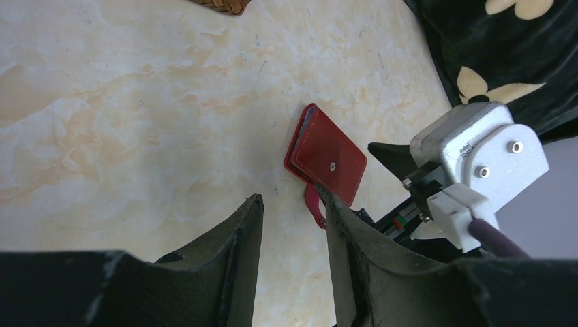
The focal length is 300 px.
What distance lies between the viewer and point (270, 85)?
289 millimetres

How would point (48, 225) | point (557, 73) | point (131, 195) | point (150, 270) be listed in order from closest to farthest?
point (150, 270)
point (48, 225)
point (131, 195)
point (557, 73)

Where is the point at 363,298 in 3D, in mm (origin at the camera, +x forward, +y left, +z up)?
(68, -16, -31)

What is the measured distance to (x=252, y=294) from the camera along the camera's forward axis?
111 mm

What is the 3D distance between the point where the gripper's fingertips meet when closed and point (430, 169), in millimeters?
66

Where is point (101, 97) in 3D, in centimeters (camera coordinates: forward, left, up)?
(19.1, 12.6, 4.4)

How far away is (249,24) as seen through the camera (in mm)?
274

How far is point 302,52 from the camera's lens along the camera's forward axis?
321mm

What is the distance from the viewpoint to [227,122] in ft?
0.833

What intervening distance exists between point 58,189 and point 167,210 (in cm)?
6.7

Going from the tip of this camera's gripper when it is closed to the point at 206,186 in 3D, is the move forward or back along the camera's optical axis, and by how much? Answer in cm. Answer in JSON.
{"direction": "forward", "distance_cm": 8.9}

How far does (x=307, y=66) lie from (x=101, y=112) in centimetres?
20.9

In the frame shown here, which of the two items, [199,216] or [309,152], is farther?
[309,152]

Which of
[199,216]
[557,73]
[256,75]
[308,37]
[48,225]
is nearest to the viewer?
[48,225]

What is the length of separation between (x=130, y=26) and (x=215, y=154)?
109 mm

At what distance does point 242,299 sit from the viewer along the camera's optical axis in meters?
0.088

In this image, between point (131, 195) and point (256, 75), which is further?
point (256, 75)

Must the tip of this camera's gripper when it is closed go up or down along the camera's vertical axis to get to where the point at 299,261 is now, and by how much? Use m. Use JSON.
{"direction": "down", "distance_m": 0.083}

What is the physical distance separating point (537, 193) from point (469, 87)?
0.333m

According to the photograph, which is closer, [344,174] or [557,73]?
[344,174]

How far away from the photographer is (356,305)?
0.247ft

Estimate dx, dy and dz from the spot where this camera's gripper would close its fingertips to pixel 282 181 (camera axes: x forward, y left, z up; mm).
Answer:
(144, 11, 1)

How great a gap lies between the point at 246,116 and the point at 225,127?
2.4 centimetres

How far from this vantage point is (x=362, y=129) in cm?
39.4

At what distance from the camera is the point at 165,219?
21.5cm

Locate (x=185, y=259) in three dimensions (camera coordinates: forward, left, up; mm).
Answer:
(70, 26, -23)

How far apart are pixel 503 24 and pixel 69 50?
22.54 inches
